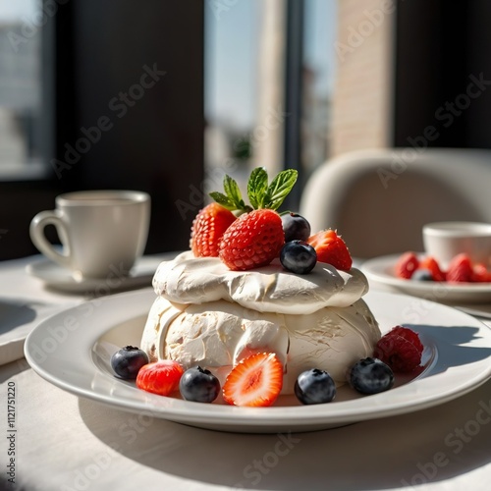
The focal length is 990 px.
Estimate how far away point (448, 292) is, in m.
0.769
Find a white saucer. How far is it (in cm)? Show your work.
Location: (96, 286)
Endpoints: (27, 272), (175, 254)
Apparent size = sqrt((175 - 27)**2 + (272 - 254)**2) = 149 px
Physical size ~ 12.7 cm
Depth = focal length * physical size / apparent size = 990 * 12.7 / 149 = 84.4 cm
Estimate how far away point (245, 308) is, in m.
0.609
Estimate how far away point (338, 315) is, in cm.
62.3
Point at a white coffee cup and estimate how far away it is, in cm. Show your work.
Location: (95, 231)
Endpoints: (32, 241), (148, 223)
Apparent size = sqrt((148 - 32)**2 + (241 - 223)**2) = 117 px
Physical size ~ 10.2 cm
Depth = focal length * physical size / apparent size = 990 * 10.2 / 117 = 86.3 cm
